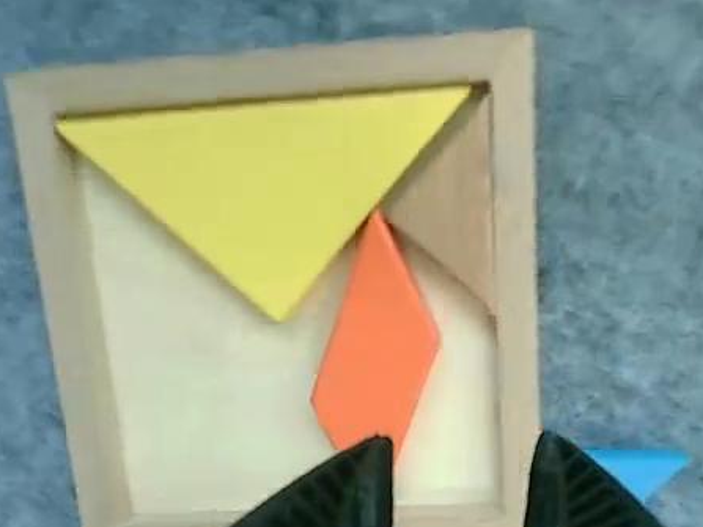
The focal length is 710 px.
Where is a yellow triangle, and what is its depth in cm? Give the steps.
Position in the image: (266, 186)
Edge pixels: (262, 101), (279, 319)
Span in the image = √((279 - 262)² + (319 - 101)²) = 219 px
True span ≈ 4.9 cm
Distance = focal length × true span / span in the image = 710 × 4.9 / 219 = 15.9 cm
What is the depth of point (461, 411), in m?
0.175
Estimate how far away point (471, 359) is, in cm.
17.2
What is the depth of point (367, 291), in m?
0.163
